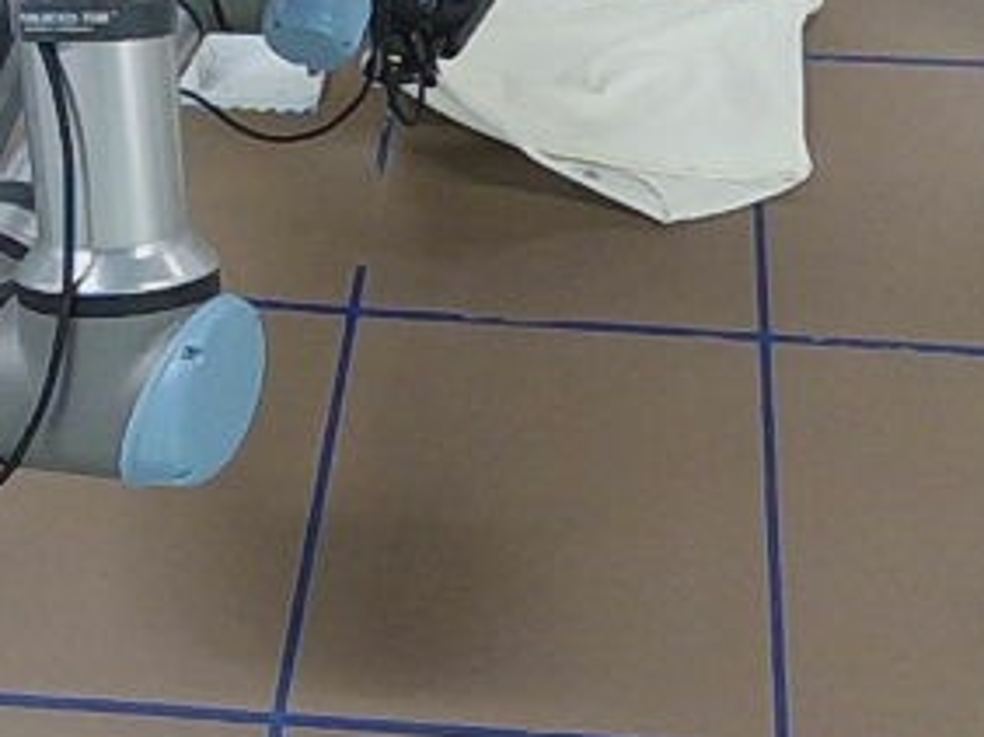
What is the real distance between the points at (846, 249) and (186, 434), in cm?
79.0
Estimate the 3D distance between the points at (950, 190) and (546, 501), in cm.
56.7
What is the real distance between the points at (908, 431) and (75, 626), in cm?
75.0
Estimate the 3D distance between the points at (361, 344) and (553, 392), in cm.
19.1
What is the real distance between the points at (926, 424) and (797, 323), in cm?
15.7
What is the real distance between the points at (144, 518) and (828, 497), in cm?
59.9
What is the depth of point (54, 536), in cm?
111.6
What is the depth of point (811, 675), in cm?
104.3
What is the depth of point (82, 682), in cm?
103.9
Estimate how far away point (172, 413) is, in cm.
70.8
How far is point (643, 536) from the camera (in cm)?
111.6
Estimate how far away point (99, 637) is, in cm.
106.0
